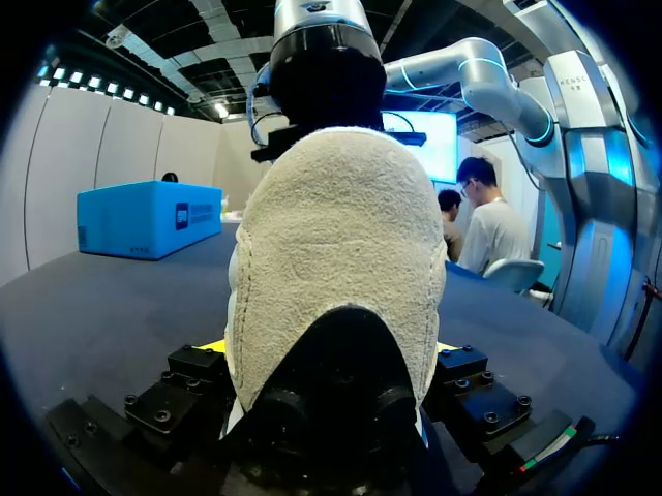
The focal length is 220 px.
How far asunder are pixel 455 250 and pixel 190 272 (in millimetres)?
1612

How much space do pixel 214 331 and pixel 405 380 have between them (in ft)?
0.524

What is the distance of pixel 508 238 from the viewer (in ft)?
2.167

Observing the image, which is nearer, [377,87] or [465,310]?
[377,87]

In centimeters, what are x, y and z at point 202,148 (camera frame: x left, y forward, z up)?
(152.9, 209.5, 126.2)

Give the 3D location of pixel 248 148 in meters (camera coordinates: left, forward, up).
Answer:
(0.944, 2.239, 1.230)

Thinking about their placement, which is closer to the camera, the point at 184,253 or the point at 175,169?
the point at 184,253

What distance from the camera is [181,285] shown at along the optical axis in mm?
228

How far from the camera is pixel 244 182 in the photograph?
2.349 metres

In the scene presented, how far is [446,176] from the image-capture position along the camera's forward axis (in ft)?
5.067

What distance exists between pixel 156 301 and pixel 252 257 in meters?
0.209

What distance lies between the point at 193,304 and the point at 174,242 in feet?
0.825

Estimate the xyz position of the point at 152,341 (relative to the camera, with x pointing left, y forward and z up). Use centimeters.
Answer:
(13.8, 11.8, -6.9)

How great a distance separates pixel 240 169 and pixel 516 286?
8.949ft

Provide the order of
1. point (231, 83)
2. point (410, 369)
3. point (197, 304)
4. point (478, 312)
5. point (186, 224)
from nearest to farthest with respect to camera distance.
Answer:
point (410, 369)
point (197, 304)
point (478, 312)
point (186, 224)
point (231, 83)

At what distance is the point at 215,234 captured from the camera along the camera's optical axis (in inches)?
23.74

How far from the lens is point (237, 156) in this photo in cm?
227.4

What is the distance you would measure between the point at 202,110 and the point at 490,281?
6.590 metres

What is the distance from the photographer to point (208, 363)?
61 millimetres

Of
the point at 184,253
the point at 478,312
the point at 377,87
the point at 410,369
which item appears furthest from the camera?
the point at 184,253

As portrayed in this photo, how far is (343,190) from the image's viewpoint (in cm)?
5.8

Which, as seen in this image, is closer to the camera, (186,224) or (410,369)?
(410,369)

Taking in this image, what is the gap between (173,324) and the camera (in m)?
0.149
